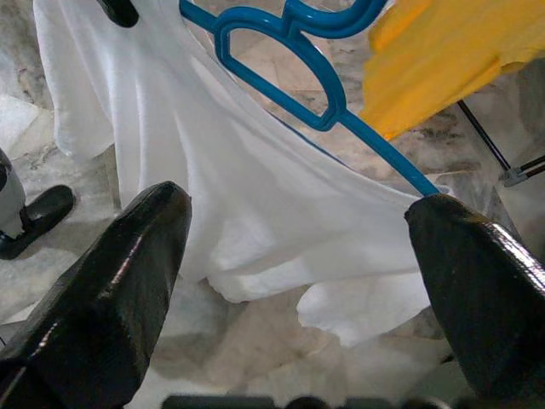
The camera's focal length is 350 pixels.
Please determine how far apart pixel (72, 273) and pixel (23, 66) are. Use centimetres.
101.8 cm
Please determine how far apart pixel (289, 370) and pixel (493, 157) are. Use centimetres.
98.1 cm
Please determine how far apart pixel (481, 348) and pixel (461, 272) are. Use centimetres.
1.5 cm
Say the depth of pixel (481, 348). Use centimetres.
7.0 cm
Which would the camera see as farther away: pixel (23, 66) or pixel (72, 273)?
pixel (23, 66)
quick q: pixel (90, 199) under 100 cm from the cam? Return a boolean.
true
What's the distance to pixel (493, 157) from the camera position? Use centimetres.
118.3 cm
